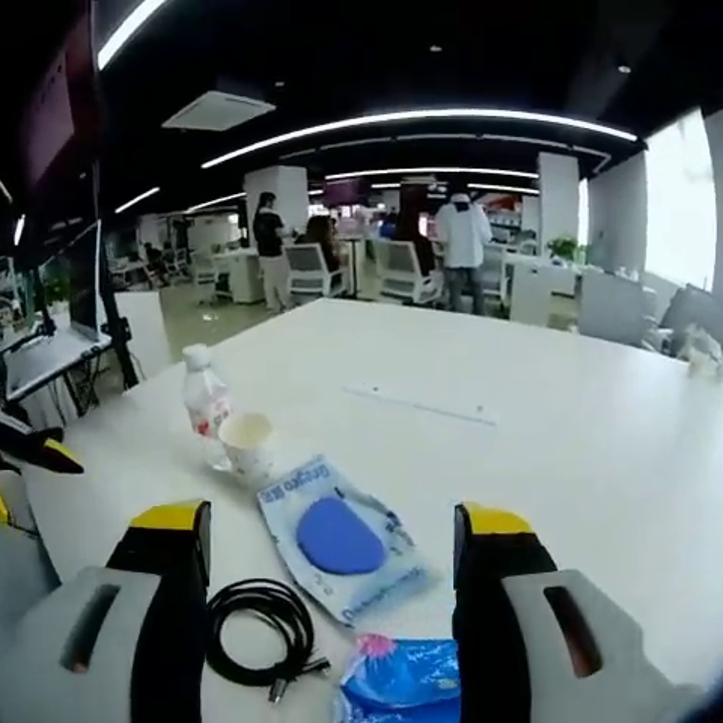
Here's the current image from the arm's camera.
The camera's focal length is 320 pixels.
1. If the bottle at [205, 392] is struck on the side facing toward the long white strip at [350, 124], which way does it get knocked from the camera's view, left or right?
left
2. With view-space z negative in front of the camera, would the paper cup or the long white strip have a z of greater magnitude? Answer the long white strip or the paper cup.
the long white strip
3. If the paper cup and the long white strip were slid sideways until both sat on one line of sight from the camera, which would be hidden behind the other, the long white strip or the paper cup?
the long white strip
4. If detections are sorted by top-left-origin y in descending order, which comes first, the paper cup or the wipes pack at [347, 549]?
the wipes pack
5. If the arm's fingers were set just wide enough for the wipes pack, would they be too narrow for the paper cup?
no
6. Centered and lined up on top of the wipes pack, would the paper cup extend past both ends of it?
no
